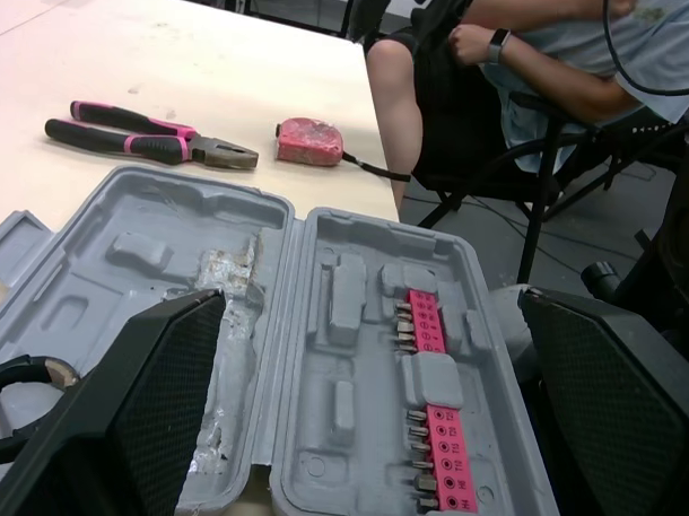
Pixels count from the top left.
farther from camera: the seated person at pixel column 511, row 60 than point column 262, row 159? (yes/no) Yes
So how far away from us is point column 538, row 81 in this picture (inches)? 36.2 inches
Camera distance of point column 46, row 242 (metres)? 0.224 metres
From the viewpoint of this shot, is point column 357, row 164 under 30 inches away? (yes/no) Yes
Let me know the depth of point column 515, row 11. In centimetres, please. 90.0 centimetres
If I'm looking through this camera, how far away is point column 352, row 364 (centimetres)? 22.2 centimetres
